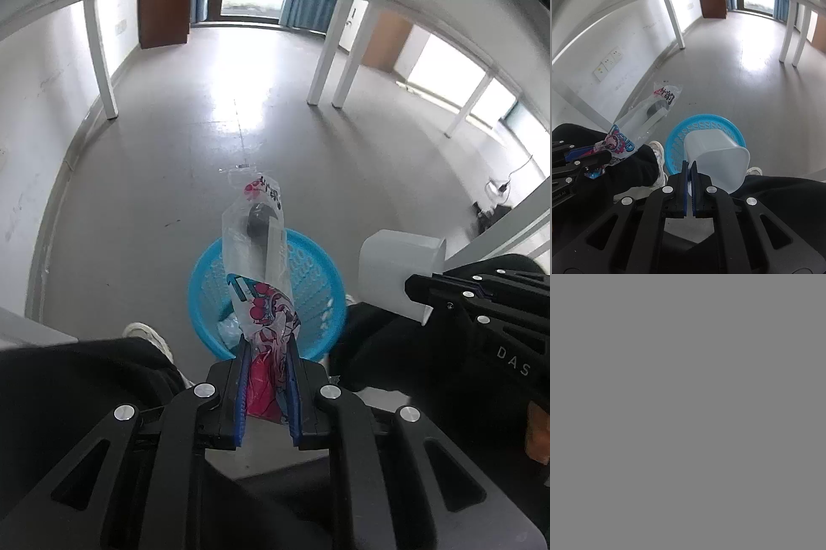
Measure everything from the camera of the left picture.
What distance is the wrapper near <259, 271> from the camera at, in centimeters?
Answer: 14.5 centimeters
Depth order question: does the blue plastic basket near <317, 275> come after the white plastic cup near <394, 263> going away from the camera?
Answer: yes
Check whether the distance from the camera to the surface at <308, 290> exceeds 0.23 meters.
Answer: yes
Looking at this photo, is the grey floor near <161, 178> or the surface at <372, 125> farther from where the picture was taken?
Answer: the surface at <372, 125>
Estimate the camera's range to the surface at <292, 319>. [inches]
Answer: 4.9 inches
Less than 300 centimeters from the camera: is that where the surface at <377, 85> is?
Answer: yes
